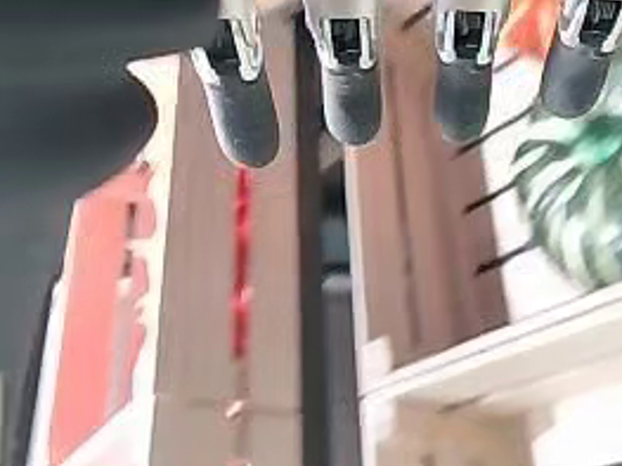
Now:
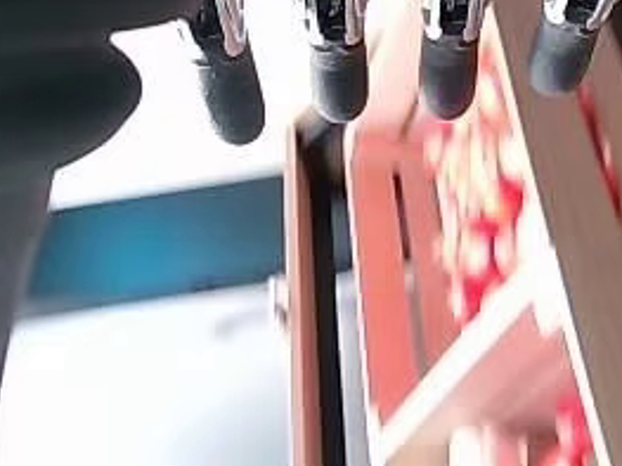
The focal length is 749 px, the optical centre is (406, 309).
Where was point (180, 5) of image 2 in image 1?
on the gripper
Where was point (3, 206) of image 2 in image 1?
on the gripper
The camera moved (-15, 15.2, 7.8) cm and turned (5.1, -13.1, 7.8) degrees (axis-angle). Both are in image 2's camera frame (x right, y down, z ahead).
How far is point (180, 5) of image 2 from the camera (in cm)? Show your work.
In image 1: it moves with the camera, so can't triangulate
Depth ≈ 6.9 cm
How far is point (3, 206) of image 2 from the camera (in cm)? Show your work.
In image 1: it moves with the camera, so can't triangulate
Depth ≈ 6.6 cm
